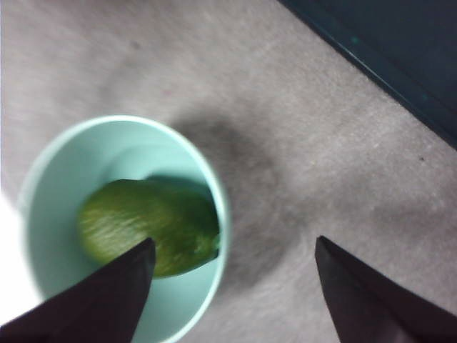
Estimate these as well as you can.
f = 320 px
Query: Is 6 centimeters more than the distance from the fingertips to the teal bowl at (102, 150)?
Result: No
